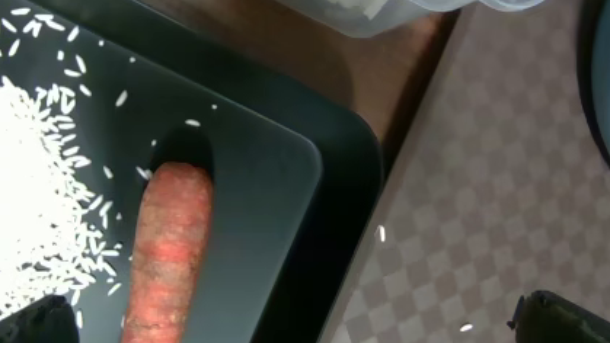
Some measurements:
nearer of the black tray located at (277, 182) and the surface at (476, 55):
black tray located at (277, 182)
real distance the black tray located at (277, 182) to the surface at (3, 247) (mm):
110
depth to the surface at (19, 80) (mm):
175
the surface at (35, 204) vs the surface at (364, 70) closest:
surface at (35, 204)
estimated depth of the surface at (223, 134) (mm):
202
